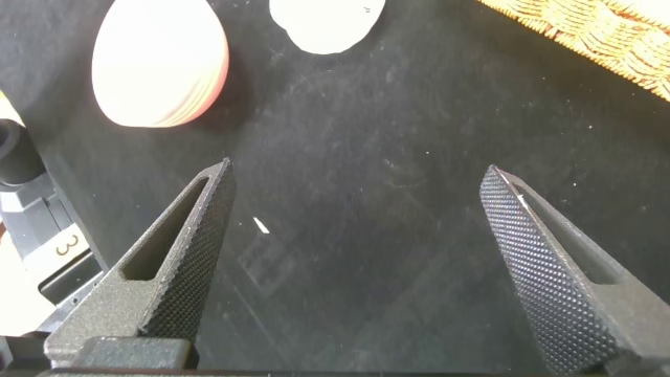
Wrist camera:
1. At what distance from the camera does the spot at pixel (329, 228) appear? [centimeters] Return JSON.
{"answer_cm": 29.6}
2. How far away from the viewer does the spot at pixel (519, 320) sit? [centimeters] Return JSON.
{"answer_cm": 23.0}
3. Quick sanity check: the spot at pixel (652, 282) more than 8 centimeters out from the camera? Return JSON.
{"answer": true}
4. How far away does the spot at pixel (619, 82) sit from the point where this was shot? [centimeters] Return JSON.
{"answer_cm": 22.1}
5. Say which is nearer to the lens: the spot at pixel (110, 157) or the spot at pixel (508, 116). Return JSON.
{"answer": "spot at pixel (508, 116)"}
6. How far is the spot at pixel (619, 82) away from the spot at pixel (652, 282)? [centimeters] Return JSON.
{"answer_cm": 12.8}
